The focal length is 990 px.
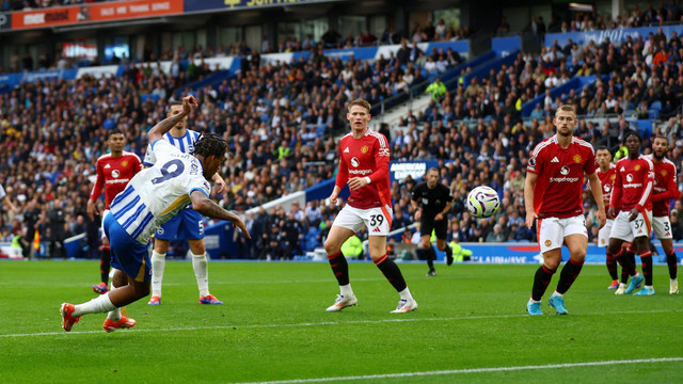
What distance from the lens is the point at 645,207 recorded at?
1477cm

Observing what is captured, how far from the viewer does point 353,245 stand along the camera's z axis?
99.6ft

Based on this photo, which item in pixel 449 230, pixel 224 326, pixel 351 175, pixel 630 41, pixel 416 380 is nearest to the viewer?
pixel 416 380

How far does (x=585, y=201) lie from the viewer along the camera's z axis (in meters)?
28.1

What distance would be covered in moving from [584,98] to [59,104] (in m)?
28.7

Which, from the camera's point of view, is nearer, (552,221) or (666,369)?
(666,369)

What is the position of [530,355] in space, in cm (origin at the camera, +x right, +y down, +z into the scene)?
(151, 131, 788)

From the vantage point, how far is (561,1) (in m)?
43.2

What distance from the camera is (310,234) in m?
32.6

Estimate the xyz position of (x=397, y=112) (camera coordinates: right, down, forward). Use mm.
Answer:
(2229, -3163, 39344)

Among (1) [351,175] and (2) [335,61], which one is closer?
(1) [351,175]

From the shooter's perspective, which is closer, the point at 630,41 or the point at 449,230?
the point at 449,230

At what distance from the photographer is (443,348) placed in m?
8.35

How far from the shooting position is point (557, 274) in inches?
787

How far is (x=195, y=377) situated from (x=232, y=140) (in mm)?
34514

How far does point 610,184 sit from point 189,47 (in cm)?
4050

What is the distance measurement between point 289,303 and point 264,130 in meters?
27.0

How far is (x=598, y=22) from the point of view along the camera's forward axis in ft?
125

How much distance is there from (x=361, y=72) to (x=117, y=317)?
3278cm

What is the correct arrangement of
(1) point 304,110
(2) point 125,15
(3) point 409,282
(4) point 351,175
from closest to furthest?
(4) point 351,175 → (3) point 409,282 → (1) point 304,110 → (2) point 125,15

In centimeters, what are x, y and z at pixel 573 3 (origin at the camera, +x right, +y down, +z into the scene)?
(1002, -813, 4269)

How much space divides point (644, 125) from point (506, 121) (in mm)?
4499

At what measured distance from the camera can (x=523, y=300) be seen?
13.6 m
